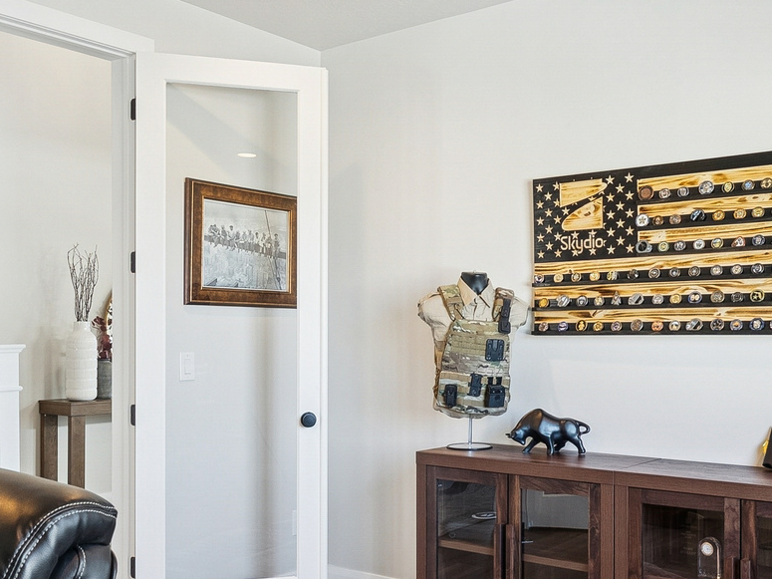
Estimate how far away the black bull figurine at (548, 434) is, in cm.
344.7
